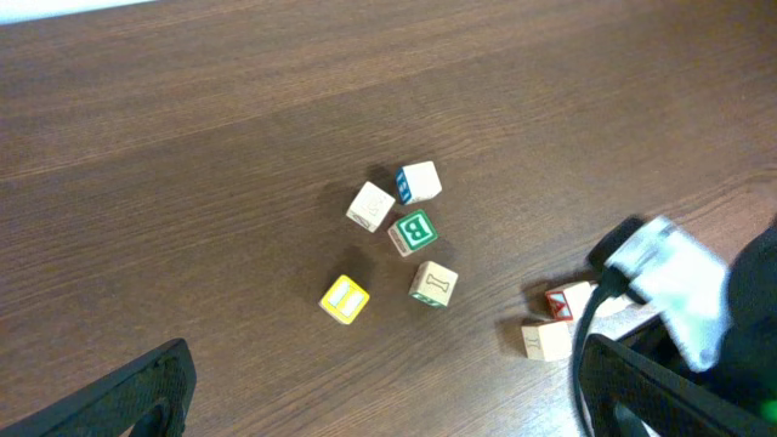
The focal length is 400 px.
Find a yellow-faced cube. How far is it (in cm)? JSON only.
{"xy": [344, 301], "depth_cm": 32.1}
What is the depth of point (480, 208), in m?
0.406
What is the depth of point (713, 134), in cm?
51.1
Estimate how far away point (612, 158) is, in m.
0.462
